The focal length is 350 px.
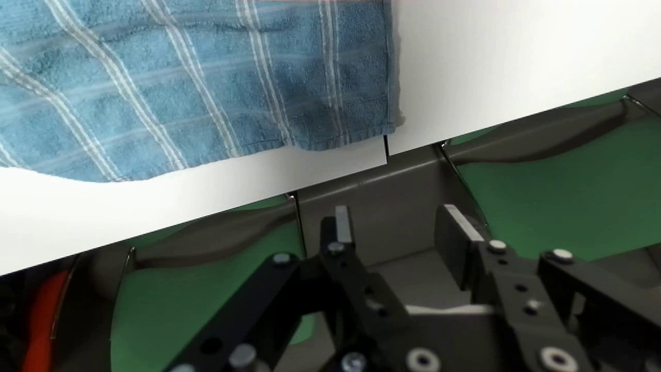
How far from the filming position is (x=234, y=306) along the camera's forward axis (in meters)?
0.097

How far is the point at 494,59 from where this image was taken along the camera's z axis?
33.9 centimetres

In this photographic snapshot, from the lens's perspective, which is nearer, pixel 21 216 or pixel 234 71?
pixel 234 71

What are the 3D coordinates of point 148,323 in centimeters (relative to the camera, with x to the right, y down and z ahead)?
(-39.7, 31.0, 79.5)

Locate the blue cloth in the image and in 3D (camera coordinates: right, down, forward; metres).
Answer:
(207, 78), at (-0.100, -0.091, 0.301)

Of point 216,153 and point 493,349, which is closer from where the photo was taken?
point 493,349

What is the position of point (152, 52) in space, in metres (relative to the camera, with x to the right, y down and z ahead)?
(-0.136, -0.104, 0.278)

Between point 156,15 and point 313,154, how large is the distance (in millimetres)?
191

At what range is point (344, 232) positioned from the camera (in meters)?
0.135

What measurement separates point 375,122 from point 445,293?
3.341 feet

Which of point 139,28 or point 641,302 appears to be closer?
point 641,302

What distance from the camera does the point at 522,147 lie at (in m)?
0.836

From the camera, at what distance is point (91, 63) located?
0.906ft

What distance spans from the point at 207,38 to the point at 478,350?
11.03 inches

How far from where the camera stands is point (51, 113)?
300 millimetres

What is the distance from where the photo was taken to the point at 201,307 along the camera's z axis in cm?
81.4

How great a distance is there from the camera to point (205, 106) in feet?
1.049

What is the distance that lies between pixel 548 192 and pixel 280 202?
61.0 centimetres
